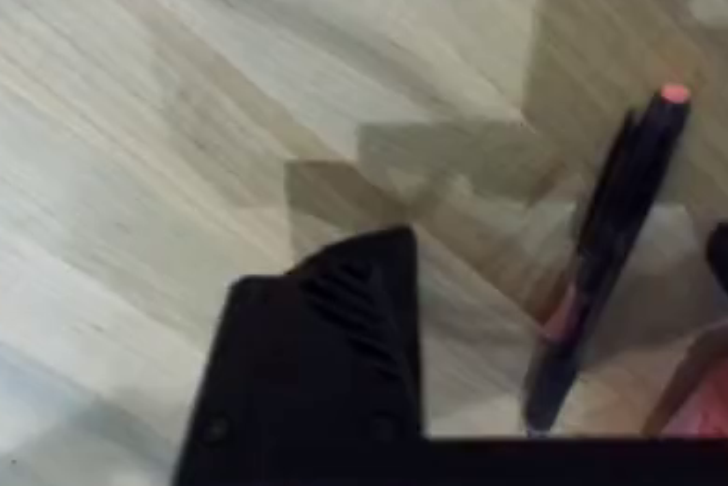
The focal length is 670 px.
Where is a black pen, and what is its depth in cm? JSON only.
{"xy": [606, 238], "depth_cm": 20.1}
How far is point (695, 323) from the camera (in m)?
0.226
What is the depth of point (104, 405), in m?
0.250
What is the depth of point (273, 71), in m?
0.183
